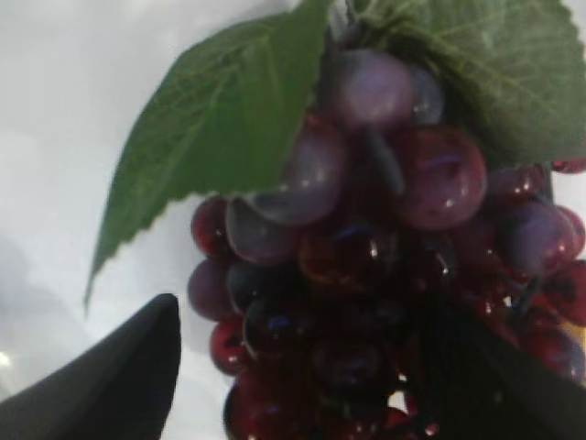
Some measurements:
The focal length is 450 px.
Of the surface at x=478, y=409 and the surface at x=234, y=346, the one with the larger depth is the surface at x=234, y=346.
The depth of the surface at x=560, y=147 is 9.6cm.
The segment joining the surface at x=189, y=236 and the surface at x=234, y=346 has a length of 3.8cm.
